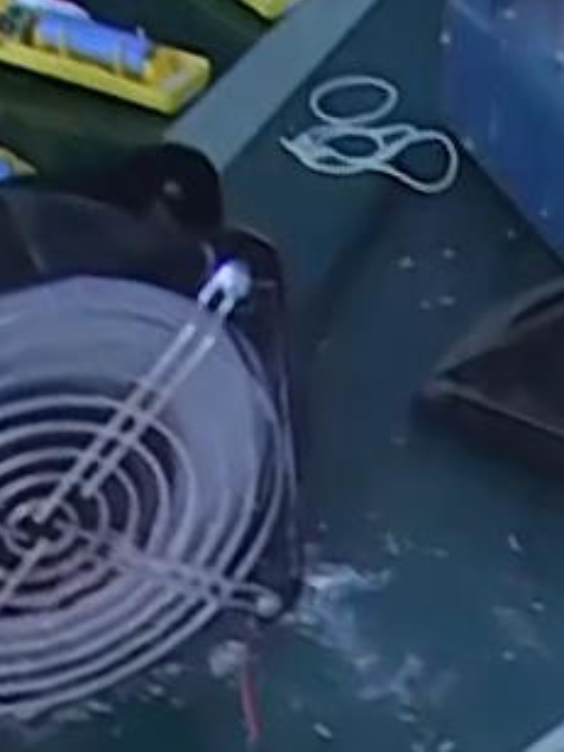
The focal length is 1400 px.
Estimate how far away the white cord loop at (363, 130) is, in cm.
66.7
